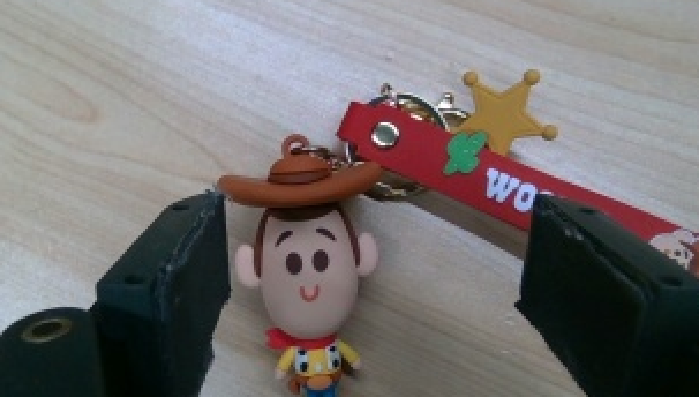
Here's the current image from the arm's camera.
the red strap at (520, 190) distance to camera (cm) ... 13.7
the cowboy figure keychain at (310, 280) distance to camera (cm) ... 11.8
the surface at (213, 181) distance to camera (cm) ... 14.4
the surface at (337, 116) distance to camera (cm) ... 15.1
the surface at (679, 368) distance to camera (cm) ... 7.1
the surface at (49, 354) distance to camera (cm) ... 6.0
